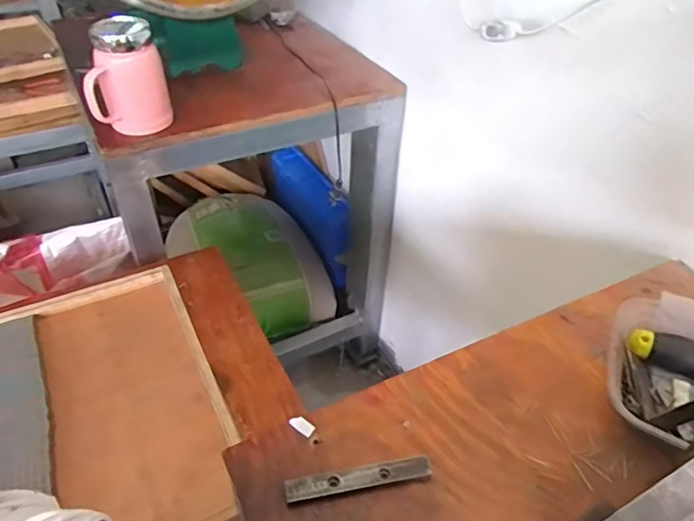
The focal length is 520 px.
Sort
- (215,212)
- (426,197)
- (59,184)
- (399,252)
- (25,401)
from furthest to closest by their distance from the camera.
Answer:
(59,184) → (215,212) → (399,252) → (426,197) → (25,401)

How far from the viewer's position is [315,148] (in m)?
1.275

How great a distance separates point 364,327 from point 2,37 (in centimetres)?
119.1

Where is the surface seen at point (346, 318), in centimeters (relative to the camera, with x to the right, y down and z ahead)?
(-0.2, 13.9, 126.2)

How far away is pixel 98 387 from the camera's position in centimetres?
63.4

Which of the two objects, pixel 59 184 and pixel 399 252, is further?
pixel 59 184

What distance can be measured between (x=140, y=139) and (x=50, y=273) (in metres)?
0.414

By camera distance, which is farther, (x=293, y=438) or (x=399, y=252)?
(x=399, y=252)

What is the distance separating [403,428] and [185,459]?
0.299 meters

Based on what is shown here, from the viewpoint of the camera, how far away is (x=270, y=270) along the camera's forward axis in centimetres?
120.8

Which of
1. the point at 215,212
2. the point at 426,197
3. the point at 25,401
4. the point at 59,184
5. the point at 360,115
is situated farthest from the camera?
the point at 59,184

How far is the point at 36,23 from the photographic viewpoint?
4.759 feet

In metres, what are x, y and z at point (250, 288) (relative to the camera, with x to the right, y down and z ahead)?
(-0.224, 0.064, 1.211)

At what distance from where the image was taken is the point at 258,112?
0.816m

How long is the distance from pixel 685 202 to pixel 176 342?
2.053ft

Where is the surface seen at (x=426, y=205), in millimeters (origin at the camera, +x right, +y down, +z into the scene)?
(157, -108, 1032)

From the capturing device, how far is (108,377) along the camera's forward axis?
2.117 ft

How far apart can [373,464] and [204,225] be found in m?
1.011

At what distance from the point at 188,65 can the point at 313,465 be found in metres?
0.718

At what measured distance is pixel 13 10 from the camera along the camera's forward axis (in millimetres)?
1715

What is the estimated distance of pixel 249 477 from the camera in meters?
0.368

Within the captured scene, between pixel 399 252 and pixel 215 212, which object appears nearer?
pixel 399 252

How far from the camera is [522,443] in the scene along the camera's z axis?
0.395 metres
